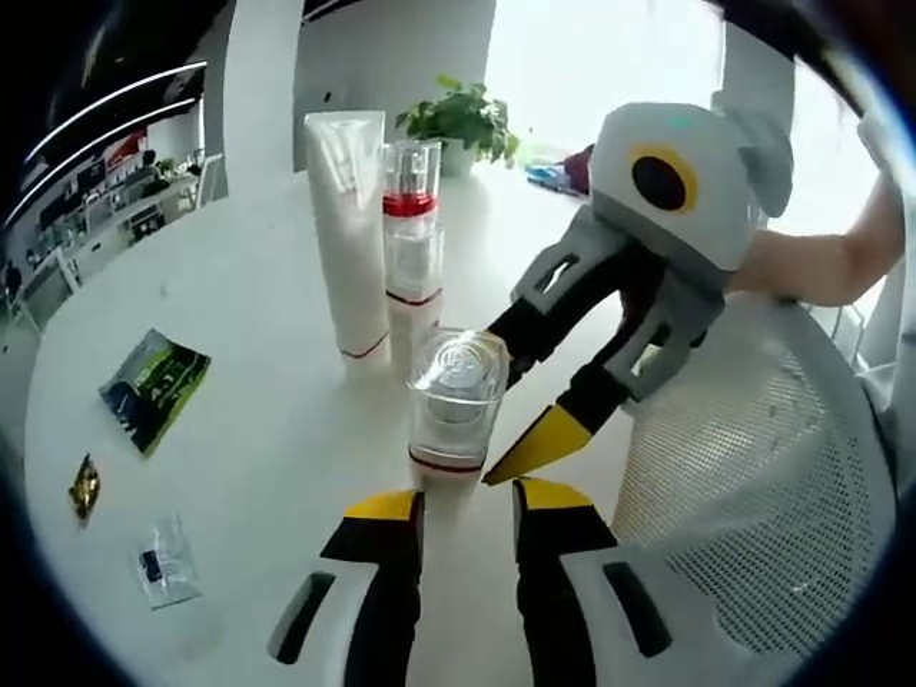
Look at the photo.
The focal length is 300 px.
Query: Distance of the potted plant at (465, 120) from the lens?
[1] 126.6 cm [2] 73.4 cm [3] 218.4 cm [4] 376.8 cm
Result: 2
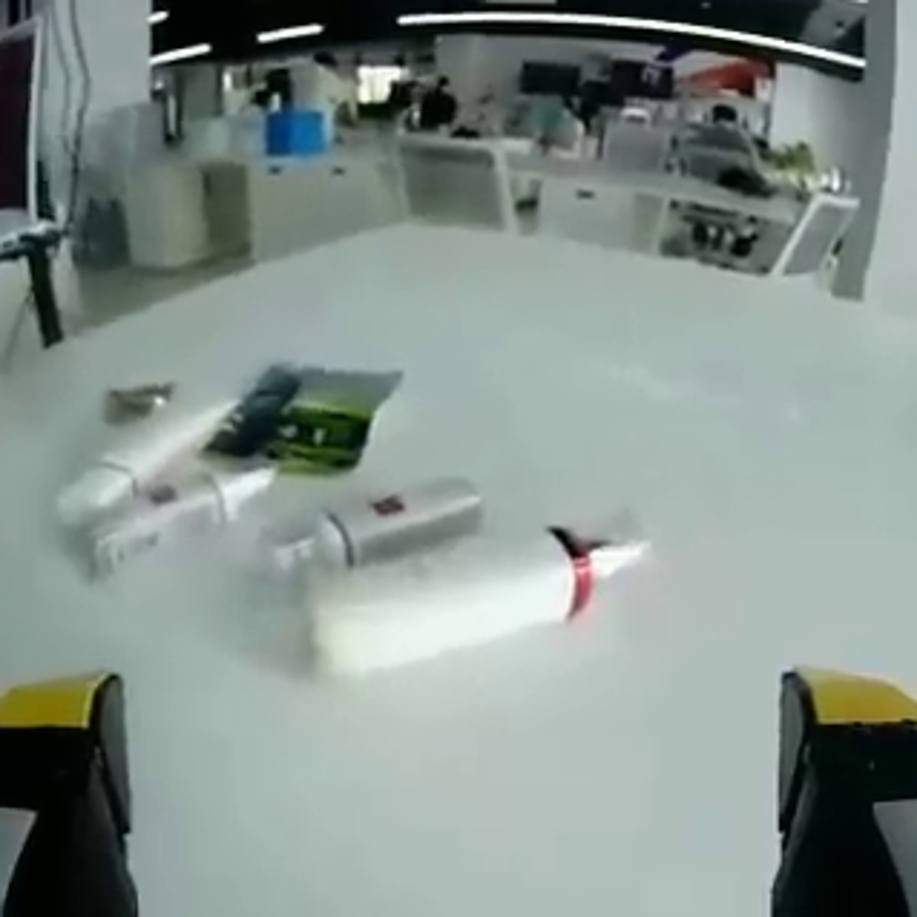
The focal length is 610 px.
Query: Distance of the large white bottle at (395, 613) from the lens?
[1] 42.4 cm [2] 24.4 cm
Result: 2
